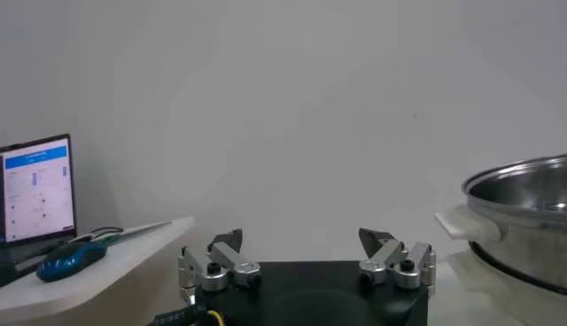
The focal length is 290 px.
what depth is the spot at pixel (x=355, y=257) at
Give it in cm. A rough figure will do. Just the number.

67

What distance separates the spot at pixel (x=131, y=249) from the camera? Give it in cm. A rough figure will do. Just the number.

47

the depth at the spot at pixel (x=469, y=235)? Give it in cm. A rough figure will do. Just the number.

30

From where the camera stands, is the spot at pixel (x=549, y=276) or the spot at pixel (x=431, y=111) closer?

spot at pixel (x=549, y=276)

Has the spot at pixel (x=266, y=116) got more than 30 centimeters of space between it and the camera?

Yes.

Please compute the straight-line distance between the spot at pixel (x=314, y=58) and the spot at pixel (x=266, y=116). Give it in cm. A rough figure will do. Just the number.

17

camera to the spot at pixel (x=314, y=58) distance pls
Give it in cm. A rough figure will do. Just the number.

65

